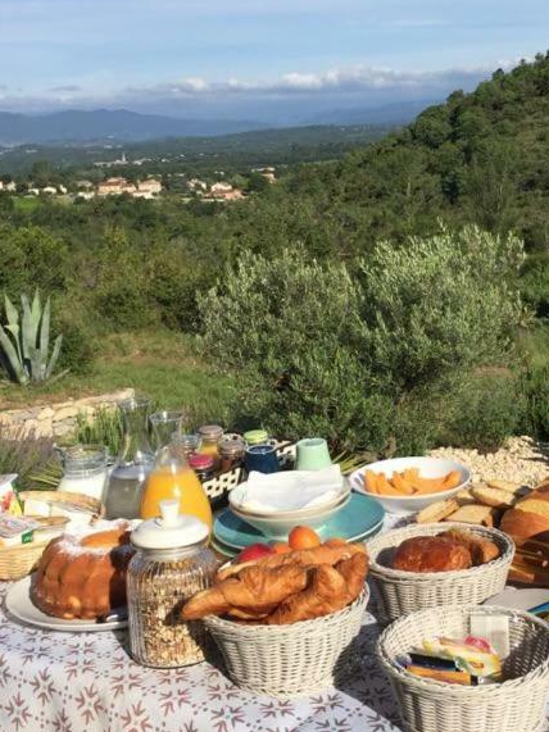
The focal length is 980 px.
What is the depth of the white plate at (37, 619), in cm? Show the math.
Endpoints: (7, 587), (124, 628)
Real size: about 23.7 cm
Size in pixels = sqrt((124 - 7)^2 + (628 - 587)^2) = 124 px
Distance = focal length * real size / size in pixels = 980 * 23.7 / 124 = 187.3 cm
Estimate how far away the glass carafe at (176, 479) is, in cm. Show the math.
Endpoints: (173, 438), (209, 532)
Real size: about 21.1 cm
Size in pixels = sqrt((209 - 173)^2 + (532 - 438)^2) = 101 px
Distance = focal length * real size / size in pixels = 980 * 21.1 / 101 = 204.7 cm
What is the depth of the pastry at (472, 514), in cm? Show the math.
Endpoints: (442, 518), (494, 524)
Real size: about 11.7 cm
Size in pixels = sqrt((494 - 442)^2 + (524 - 518)^2) = 52 px
Distance = focal length * real size / size in pixels = 980 * 11.7 / 52 = 220.5 cm
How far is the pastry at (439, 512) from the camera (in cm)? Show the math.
Endpoints: (415, 518), (458, 506)
Real size: about 10.2 cm
Size in pixels = sqrt((458 - 415)^2 + (518 - 506)^2) = 45 px
Distance = focal length * real size / size in pixels = 980 * 10.2 / 45 = 222.1 cm
